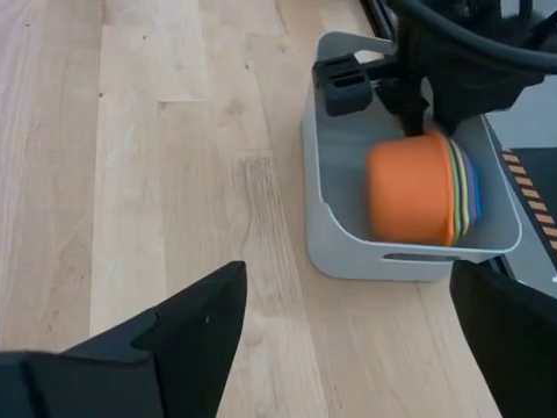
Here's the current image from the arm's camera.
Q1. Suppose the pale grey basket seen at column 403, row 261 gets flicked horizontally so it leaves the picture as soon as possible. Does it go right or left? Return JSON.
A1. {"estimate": "right"}

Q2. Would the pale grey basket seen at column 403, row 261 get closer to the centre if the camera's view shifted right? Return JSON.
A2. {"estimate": "yes"}

